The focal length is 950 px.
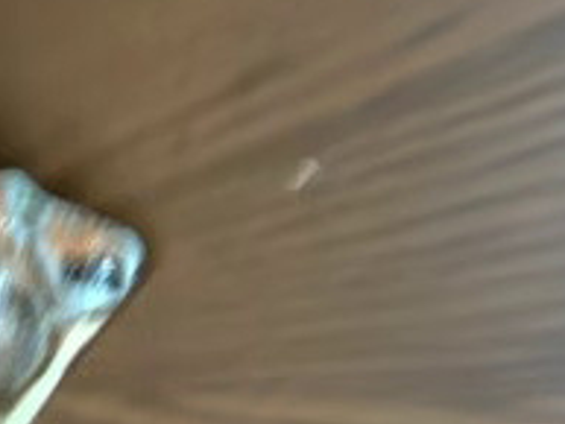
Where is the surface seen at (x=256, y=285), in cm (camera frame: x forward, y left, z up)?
(35.3, 1.1, -2.6)

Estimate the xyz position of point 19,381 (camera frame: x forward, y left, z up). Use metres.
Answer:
(0.409, 0.116, -0.075)

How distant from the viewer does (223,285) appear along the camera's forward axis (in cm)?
36.1

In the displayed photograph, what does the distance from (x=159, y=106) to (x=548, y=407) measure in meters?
0.173

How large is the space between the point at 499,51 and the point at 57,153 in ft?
0.639

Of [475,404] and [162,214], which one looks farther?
[162,214]

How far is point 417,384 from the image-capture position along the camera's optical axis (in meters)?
0.323

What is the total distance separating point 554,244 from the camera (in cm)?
29.4

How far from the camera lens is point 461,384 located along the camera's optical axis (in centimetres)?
31.5

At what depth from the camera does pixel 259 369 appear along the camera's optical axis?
357mm

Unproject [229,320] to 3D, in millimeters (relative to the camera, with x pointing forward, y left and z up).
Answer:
(361, 21, -40)

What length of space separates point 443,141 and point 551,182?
0.112 feet

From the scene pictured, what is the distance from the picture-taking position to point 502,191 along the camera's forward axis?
0.301 metres

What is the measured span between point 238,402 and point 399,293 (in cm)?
8.1

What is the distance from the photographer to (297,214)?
0.340 meters

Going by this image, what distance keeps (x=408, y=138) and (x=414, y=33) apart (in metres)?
0.033

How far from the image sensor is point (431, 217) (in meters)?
0.314

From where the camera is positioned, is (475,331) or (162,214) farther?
(162,214)

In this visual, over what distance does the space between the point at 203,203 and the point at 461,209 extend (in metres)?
0.100

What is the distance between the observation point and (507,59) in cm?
29.5
